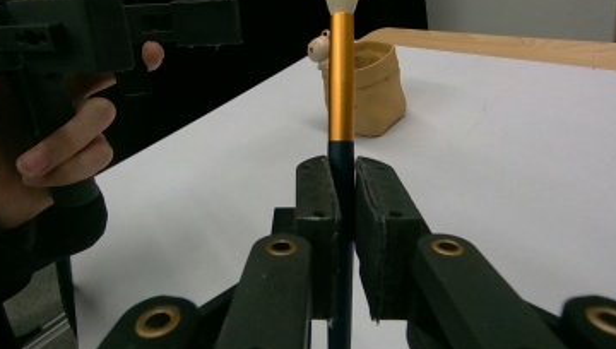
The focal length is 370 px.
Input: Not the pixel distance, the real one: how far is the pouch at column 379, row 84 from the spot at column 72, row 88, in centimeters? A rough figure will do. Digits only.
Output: 24
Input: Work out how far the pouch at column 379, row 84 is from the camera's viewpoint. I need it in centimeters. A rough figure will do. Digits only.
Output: 34
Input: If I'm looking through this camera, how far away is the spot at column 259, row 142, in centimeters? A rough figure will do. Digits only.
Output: 44
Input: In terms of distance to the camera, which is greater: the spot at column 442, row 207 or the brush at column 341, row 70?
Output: spot at column 442, row 207
